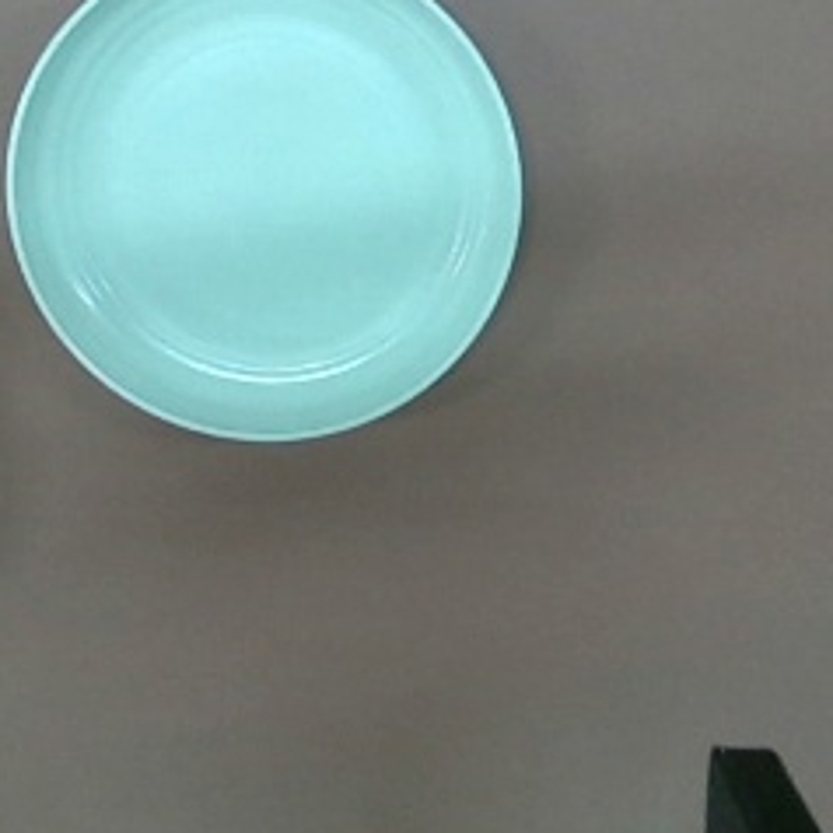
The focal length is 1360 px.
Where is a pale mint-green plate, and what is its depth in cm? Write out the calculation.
Position in the image: (264, 187)
Endpoints: (8, 189), (519, 189)
Size in pixels = 519 - 8 = 511 px
Actual size ≈ 19.6 cm
Distance from the camera = focal length · actual size / size in pixels = 1360 · 19.6 / 511 = 52.2 cm
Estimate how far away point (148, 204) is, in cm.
54.1
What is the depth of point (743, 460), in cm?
57.1
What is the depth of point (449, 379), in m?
0.56
